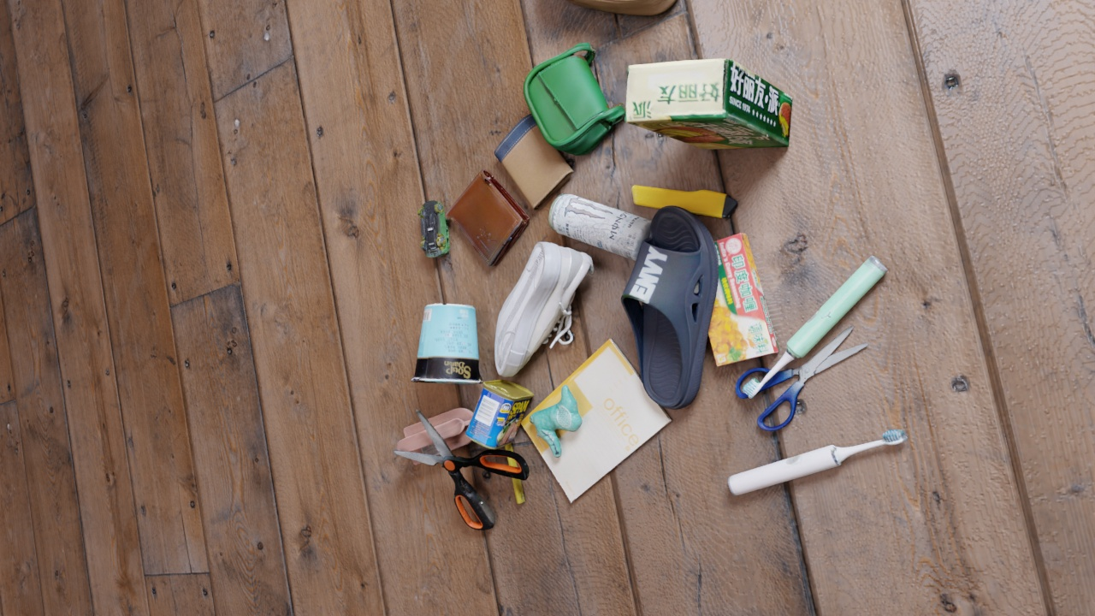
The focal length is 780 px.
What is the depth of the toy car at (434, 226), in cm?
125.6
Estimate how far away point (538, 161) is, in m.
1.137
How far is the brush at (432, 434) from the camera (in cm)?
124.0
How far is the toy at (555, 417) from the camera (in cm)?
113.6
